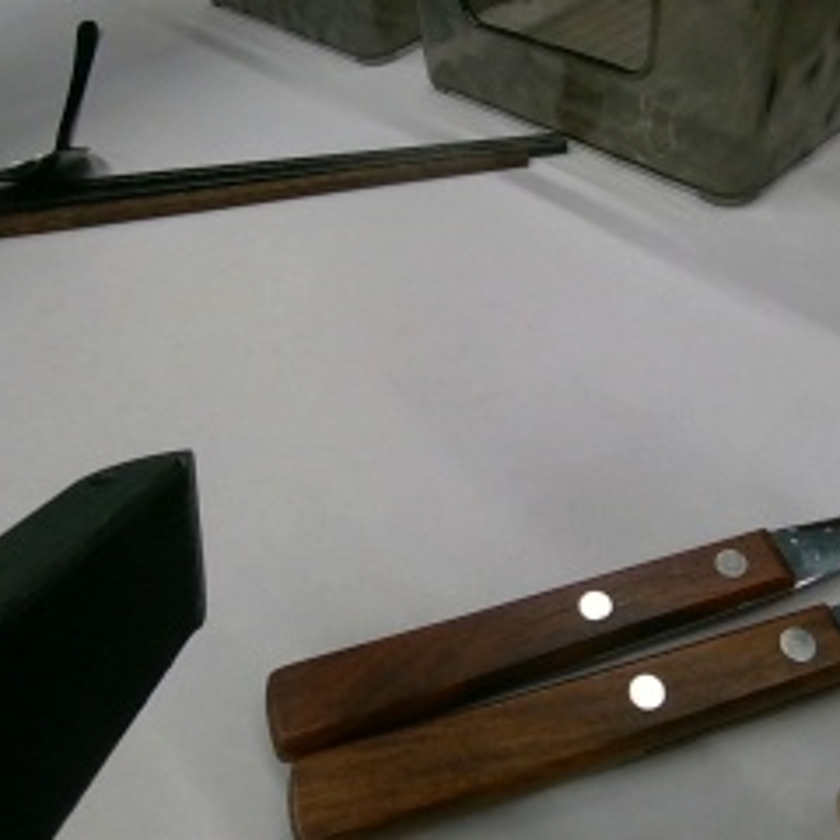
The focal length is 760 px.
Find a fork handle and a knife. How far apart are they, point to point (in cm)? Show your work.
Fork handle: pixel (344, 694), depth ≈ 13.0 cm
Knife: pixel (505, 747), depth ≈ 12.2 cm
Gap in the image plane ≈ 2.8 cm
Depth gap = 13.0 - 12.2 = 0.8 cm
Total distance = √(gap in the image plane² + depth gap²) = √(2.8² + 0.8²) = 2.9 cm
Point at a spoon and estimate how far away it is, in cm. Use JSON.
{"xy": [61, 166], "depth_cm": 28.5}
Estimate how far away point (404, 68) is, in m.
0.32
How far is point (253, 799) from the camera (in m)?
0.13
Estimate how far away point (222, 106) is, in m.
0.32
